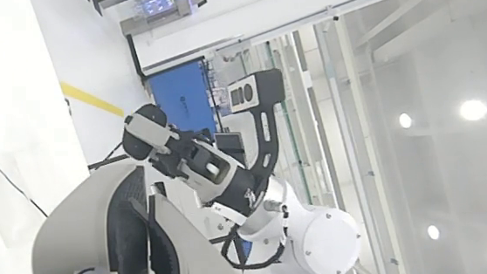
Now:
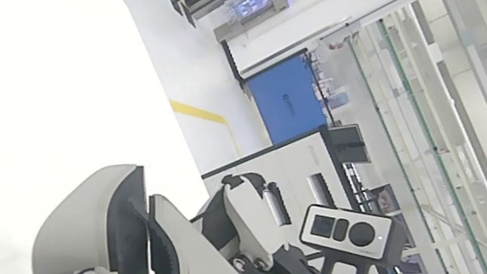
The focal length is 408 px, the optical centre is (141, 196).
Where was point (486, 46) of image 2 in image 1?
[343, 80]
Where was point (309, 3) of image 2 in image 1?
[209, 15]
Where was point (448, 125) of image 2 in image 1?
[311, 142]
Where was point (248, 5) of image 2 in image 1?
[154, 4]
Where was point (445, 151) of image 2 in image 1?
[307, 165]
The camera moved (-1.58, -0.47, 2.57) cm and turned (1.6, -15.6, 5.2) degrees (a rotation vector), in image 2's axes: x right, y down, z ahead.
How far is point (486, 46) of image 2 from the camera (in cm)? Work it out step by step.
In image 1: (343, 80)
Lens distortion: too large to triangulate
Estimated depth ≈ 352.6 cm
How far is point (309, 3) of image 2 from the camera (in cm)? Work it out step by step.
In image 1: (209, 15)
Lens distortion: small
Corrected for the turn = (209, 15) rotated by (-1.6, 15.6, -5.2) degrees = (312, 3)
Shift in x = 312 − 309 = 3 px, too small to triangulate
Estimated depth ≈ 309.9 cm
